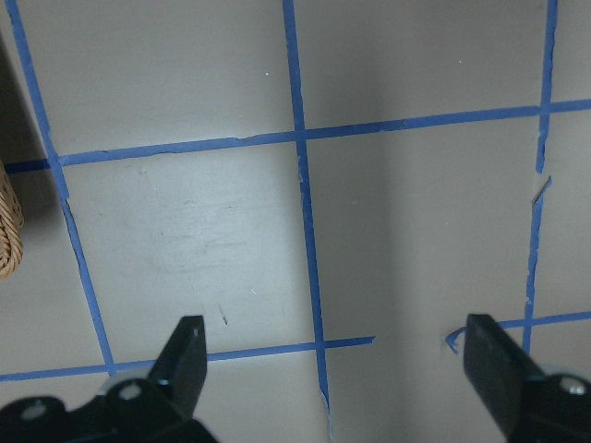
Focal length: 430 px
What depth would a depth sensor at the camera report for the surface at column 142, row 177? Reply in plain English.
That's 16.5in.
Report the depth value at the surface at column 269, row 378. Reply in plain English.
Maybe 19.5in.
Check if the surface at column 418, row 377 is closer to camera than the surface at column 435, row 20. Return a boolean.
false
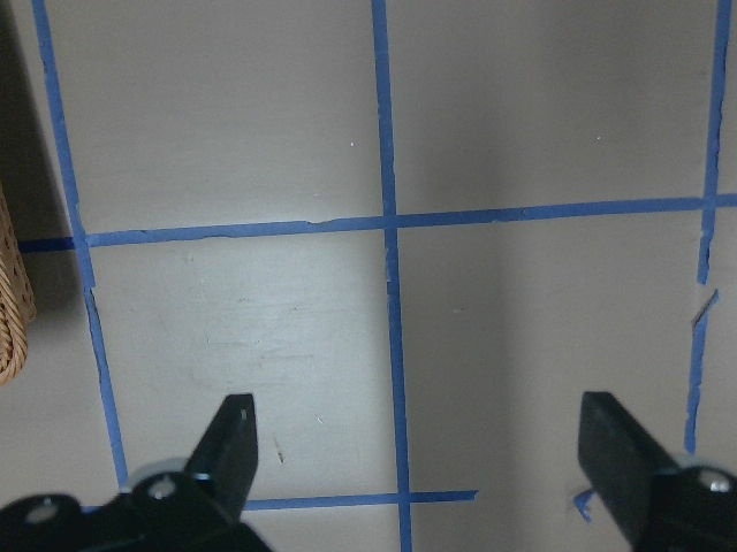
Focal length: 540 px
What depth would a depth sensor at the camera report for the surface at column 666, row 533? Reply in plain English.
That's 3.1in.
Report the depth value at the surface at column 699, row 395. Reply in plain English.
Maybe 16.9in.
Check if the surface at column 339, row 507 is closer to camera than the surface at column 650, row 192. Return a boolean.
false
